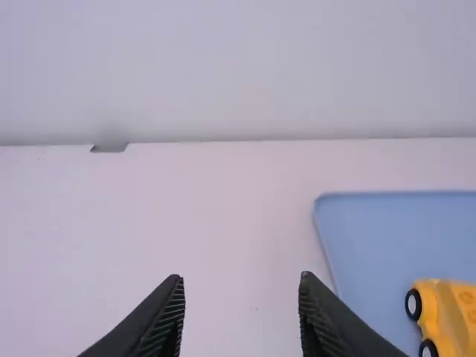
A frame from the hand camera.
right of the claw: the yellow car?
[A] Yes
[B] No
[A] Yes
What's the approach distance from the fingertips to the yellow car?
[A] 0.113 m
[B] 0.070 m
[A] 0.113 m
